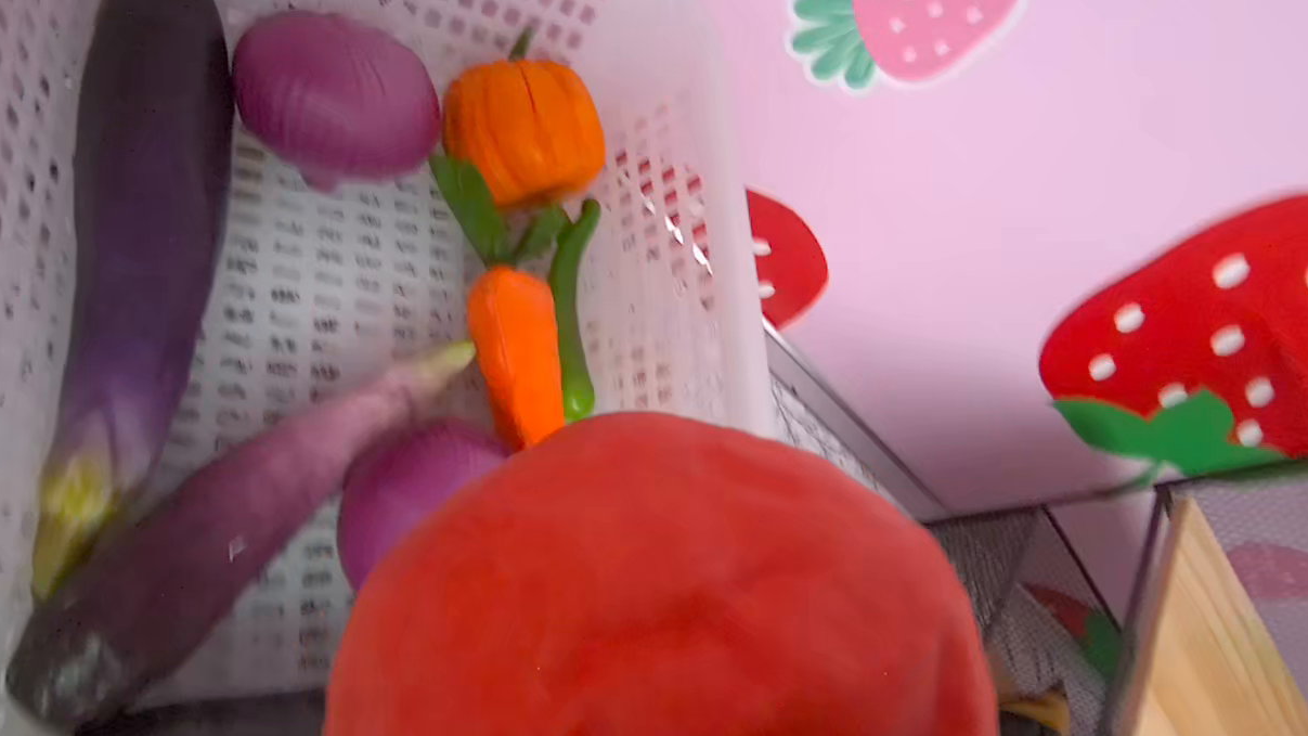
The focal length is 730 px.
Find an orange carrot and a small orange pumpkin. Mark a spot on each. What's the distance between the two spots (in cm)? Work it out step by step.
Orange carrot: pixel (512, 322), depth ≈ 30.6 cm
Small orange pumpkin: pixel (519, 110), depth ≈ 30.4 cm
Difference in the image plane ≈ 8.3 cm
Depth difference = 30.6 - 30.4 = 0.2 cm
Total distance = √(difference in the image plane² + depth difference²) = √(8.3² + 0.2²) = 8.3 cm
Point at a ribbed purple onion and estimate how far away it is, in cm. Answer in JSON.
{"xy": [332, 88], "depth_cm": 26.1}
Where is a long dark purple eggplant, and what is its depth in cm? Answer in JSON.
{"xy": [158, 92], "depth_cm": 24.3}
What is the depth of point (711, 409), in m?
0.30
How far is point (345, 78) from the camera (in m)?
0.26
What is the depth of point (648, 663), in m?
0.07
